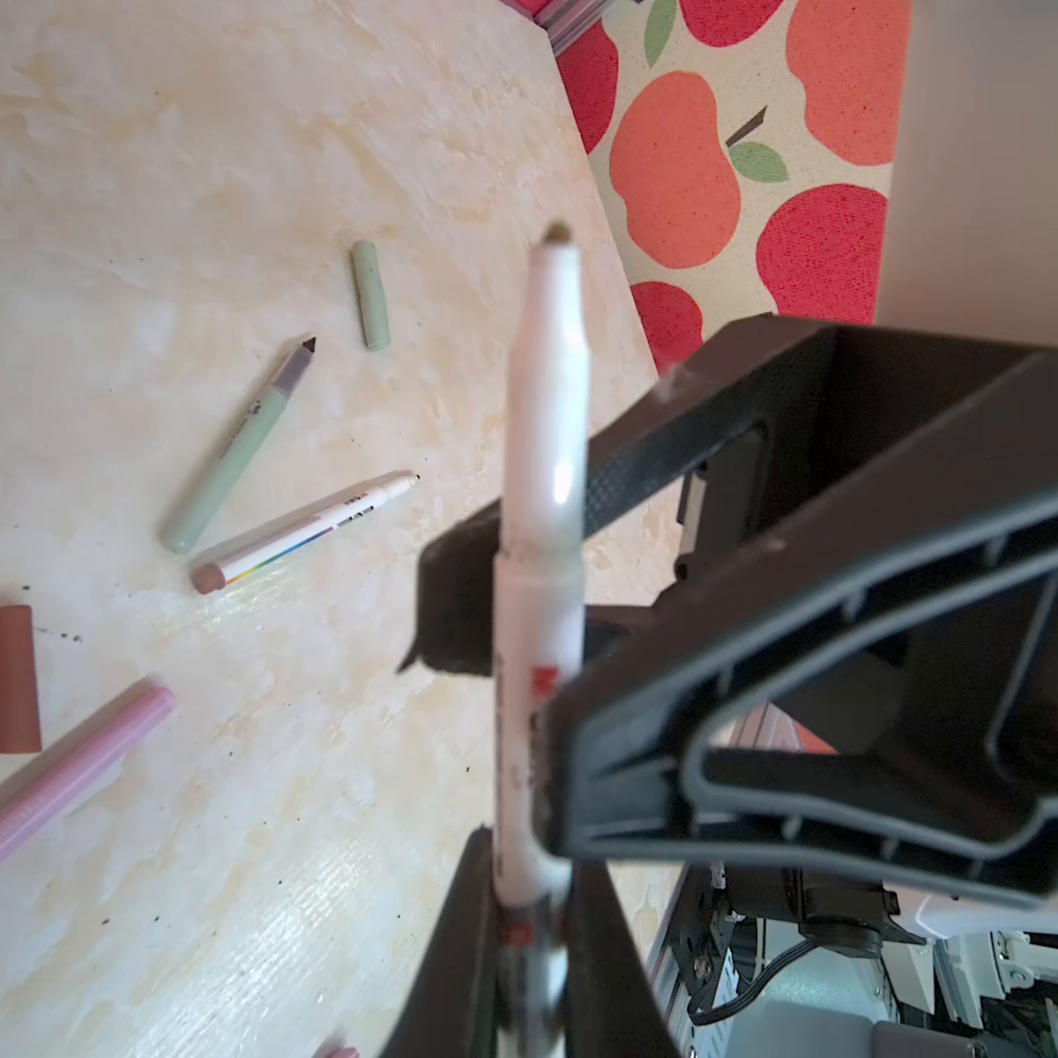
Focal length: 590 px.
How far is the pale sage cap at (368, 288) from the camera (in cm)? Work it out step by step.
Real span ≈ 5.8 cm
Edges: (360, 240), (379, 350)
Span in the image = √((379 − 360)² + (350 − 240)²) = 112 px
Depth = focal length × real span ÷ span in the image = 590 × 5.8 ÷ 112 = 30.6 cm
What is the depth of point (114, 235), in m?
0.237
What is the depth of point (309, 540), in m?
0.267
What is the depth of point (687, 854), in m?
0.061
